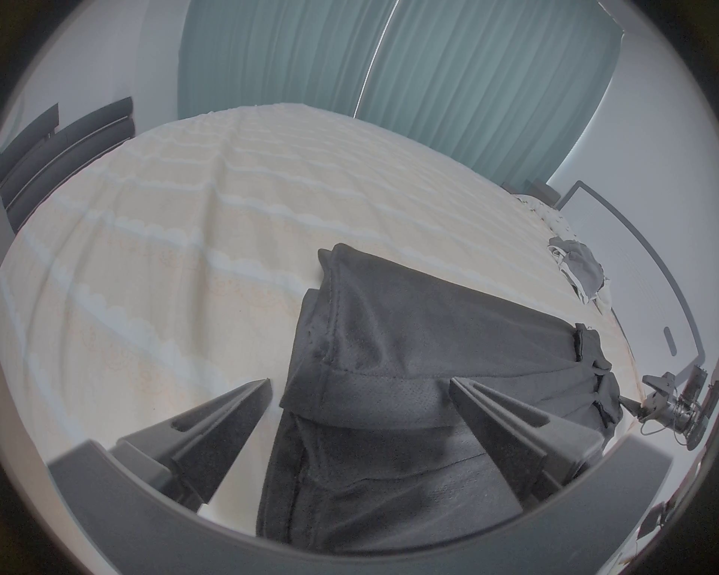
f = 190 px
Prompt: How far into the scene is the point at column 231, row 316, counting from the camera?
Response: I'd estimate 10.1 centimeters.

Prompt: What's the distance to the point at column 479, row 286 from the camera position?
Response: The point at column 479, row 286 sits about 20.5 centimeters away.

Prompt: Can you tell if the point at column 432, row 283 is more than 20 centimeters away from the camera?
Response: No.

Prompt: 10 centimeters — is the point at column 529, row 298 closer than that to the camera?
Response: No.

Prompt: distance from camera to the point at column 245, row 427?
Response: About 6.3 centimeters from the camera.

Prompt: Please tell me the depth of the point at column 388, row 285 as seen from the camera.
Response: Roughly 12.6 centimeters.

